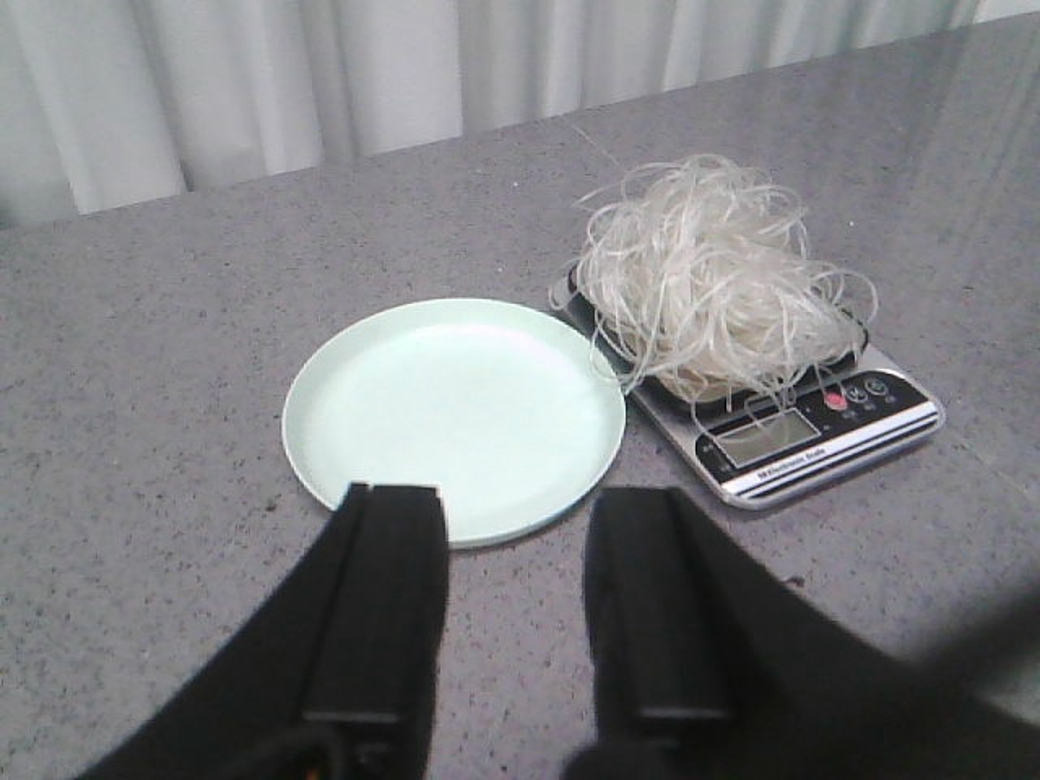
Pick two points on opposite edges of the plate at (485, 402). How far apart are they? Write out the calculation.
Real size ≈ 18.0 cm
Edges: (302, 368), (608, 464)
Size in the image = sqrt((608 - 302)^2 + (464 - 368)^2) = 321 px
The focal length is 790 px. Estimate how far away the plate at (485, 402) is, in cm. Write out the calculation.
Depth = focal length * real size / size in the image = 790 * 18.0 / 321 = 44.3 cm
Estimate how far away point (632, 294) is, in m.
0.44
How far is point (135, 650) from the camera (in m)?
0.35
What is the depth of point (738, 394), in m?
0.43
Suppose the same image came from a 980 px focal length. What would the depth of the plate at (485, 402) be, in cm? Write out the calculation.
Depth = focal length * real size / size in the image = 980 * 18.0 / 321 = 55.0 cm
